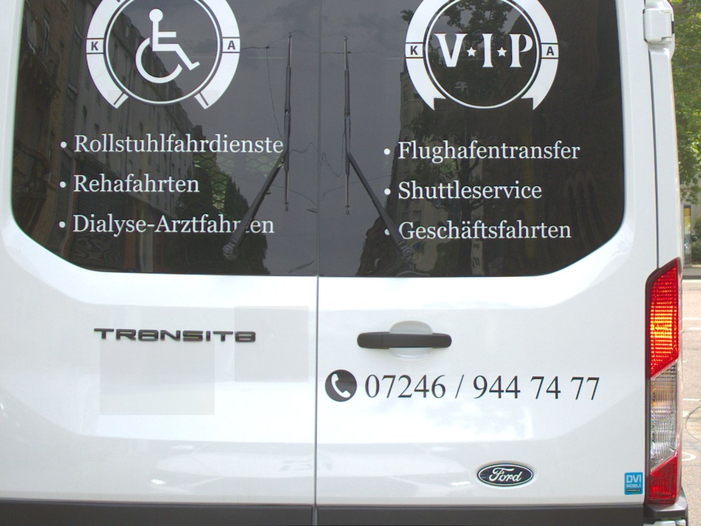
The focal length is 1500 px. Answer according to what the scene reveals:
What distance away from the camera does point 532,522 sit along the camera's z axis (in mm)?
3728

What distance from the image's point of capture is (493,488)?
373 centimetres

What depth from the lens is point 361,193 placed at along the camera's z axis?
3734 millimetres

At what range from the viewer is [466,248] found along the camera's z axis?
382 cm

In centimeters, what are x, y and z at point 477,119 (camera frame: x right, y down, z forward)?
(33, -37, 387)

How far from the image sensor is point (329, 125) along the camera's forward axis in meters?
3.70

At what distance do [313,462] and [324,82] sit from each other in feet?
3.11

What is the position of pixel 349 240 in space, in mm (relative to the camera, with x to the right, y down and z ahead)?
(-3, -56, 3764)

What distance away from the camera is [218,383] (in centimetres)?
379

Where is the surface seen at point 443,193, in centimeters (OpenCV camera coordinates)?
(23, -17, 378)

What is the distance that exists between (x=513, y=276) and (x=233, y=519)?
3.06 ft

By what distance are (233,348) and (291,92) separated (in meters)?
0.65

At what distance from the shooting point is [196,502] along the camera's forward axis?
146 inches

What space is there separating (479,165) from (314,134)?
0.43m

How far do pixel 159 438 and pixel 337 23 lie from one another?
1.13m

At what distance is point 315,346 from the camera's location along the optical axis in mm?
3778

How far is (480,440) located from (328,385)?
0.41m

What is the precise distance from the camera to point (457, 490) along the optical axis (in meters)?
3.72
